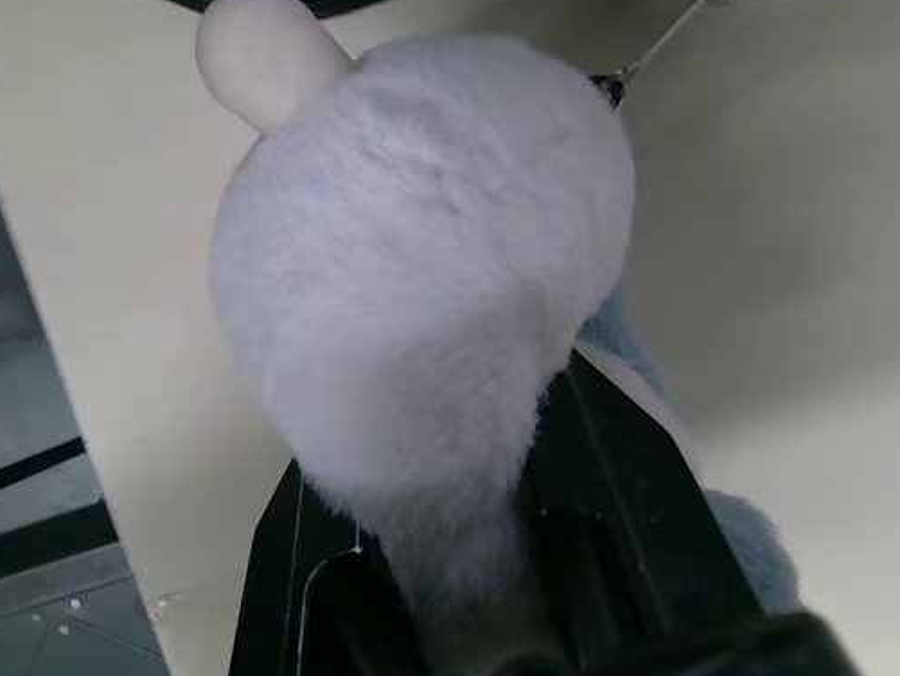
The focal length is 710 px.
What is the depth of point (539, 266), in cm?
6.4
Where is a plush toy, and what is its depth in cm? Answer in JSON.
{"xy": [421, 236], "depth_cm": 6.2}
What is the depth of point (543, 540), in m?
0.064
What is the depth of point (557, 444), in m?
0.068
